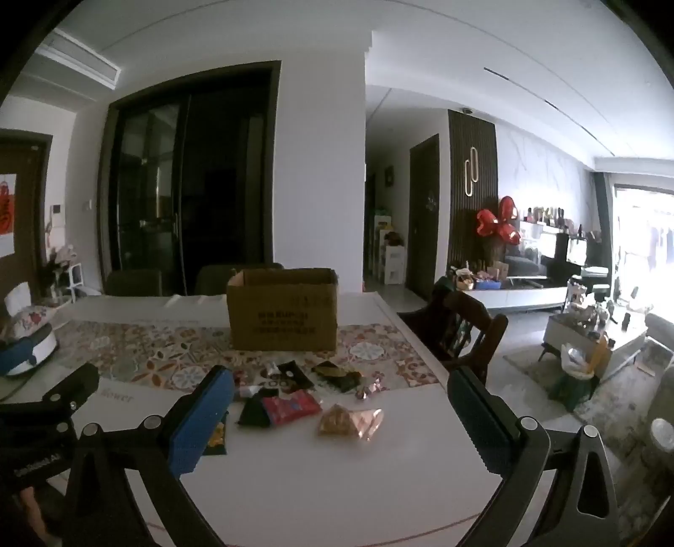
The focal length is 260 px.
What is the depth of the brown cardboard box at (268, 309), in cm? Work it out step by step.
Physical size ~ 22.4 cm
Edge pixels: (228, 309), (336, 309)
Size in pixels = 336 - 228 = 108 px
Depth = focal length * physical size / size in pixels = 260 * 22.4 / 108 = 53.9 cm
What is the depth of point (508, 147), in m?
2.31
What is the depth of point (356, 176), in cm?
156.6
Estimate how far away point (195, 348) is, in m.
0.52
